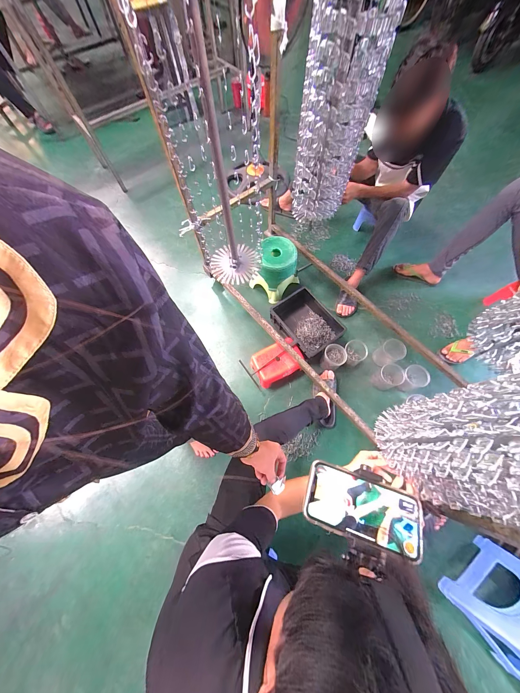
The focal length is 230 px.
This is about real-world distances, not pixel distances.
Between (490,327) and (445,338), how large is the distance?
68.8cm

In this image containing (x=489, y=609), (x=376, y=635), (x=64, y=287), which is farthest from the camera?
(x=489, y=609)

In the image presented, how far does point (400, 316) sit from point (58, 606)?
7.027 ft

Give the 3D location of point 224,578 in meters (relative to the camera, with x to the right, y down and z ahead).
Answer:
(-0.059, 0.381, 0.384)

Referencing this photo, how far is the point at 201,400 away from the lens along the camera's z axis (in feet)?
1.045

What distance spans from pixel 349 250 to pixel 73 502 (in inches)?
81.67

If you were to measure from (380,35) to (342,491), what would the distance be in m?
1.283

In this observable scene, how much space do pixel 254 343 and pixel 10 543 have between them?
4.604 feet

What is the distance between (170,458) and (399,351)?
1224 millimetres

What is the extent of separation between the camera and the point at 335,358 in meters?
1.169

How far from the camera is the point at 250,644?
13.27 inches

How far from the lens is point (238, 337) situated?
1.359 metres

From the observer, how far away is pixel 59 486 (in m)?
0.242

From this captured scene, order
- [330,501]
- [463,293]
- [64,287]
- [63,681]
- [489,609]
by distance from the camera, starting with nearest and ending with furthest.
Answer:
[64,287]
[330,501]
[489,609]
[63,681]
[463,293]

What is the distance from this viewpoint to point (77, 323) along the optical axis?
153mm

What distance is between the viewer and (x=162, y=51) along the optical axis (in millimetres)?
472

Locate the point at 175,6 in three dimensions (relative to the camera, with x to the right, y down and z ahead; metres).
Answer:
(-0.150, -0.601, 0.413)

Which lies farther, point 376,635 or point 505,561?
point 505,561

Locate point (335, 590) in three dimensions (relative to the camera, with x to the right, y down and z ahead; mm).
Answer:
(77, 247, 237)

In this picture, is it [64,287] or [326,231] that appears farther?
[326,231]

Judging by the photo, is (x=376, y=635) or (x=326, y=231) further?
(x=326, y=231)

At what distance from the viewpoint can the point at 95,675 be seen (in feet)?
2.862

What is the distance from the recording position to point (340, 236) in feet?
5.343
